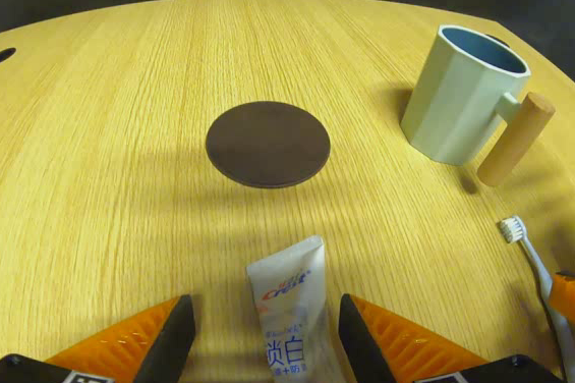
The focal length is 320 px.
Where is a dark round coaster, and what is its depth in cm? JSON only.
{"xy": [268, 144], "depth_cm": 21.9}
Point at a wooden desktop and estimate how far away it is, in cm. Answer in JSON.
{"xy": [44, 181], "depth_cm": 18.9}
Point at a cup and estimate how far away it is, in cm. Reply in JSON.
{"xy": [464, 95], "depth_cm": 17.4}
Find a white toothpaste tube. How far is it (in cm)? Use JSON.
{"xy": [300, 365], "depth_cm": 11.4}
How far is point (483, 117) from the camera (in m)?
0.178
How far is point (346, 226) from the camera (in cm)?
18.1
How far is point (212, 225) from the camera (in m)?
0.178
